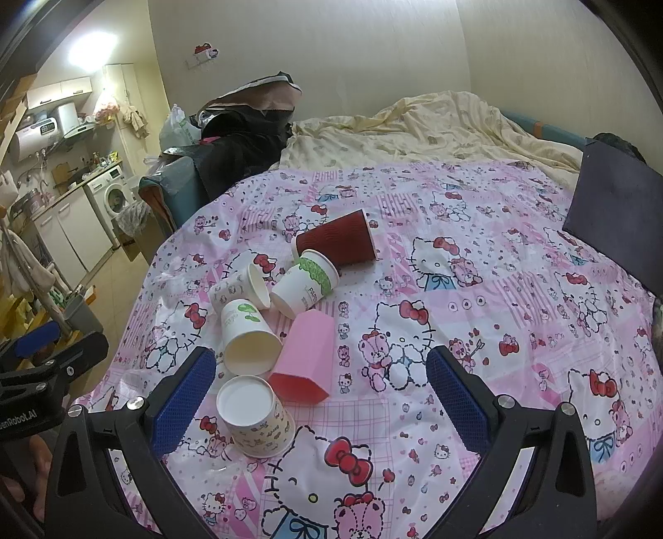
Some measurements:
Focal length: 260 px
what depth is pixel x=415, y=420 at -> ~21.9 cm.
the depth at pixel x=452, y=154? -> ~87.1 cm.
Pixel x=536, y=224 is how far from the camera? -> ~40.8 cm.
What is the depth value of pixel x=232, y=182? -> ~85.1 cm.
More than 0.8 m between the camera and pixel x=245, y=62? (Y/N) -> Y.
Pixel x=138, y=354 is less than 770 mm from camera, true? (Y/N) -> Y.
